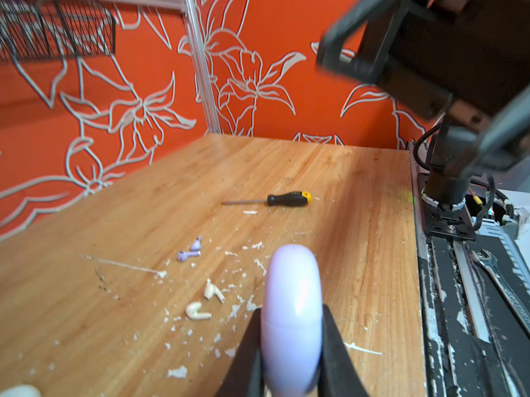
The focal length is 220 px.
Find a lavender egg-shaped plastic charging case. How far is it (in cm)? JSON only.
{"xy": [293, 301], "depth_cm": 6.9}
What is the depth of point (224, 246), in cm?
36.9
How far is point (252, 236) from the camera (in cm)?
38.7
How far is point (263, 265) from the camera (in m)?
0.333
